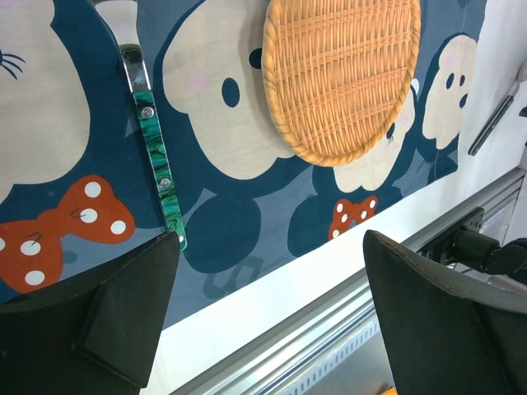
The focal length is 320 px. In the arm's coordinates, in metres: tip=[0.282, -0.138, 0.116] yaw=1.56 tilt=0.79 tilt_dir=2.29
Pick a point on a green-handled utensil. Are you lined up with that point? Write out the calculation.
Green-handled utensil: pixel (158, 164)
Going straight down, the gripper lands at: (184, 183)
Offset right in the image ~ -0.019 m
Offset up in the image ~ 0.019 m
Image right, in the arm's axes = (cos(yaw), sin(yaw)) = (cos(1.56), sin(1.56)) = (0.011, 1.000)
Image up, in the arm's axes = (-sin(yaw), cos(yaw)) = (-1.000, 0.011)
Move = offset right * image right + offset up * image up = -0.019 * (0.011, 1.000) + 0.019 * (-1.000, 0.011) = (-0.019, -0.019) m
New position = tip + move = (0.282, -0.138) + (-0.019, -0.019) = (0.263, -0.157) m
Distance to move = sqrt((-0.019)**2 + (-0.019)**2) = 0.027 m
Lined up (within 0.02 m)? 0.027 >= 0.02, so no
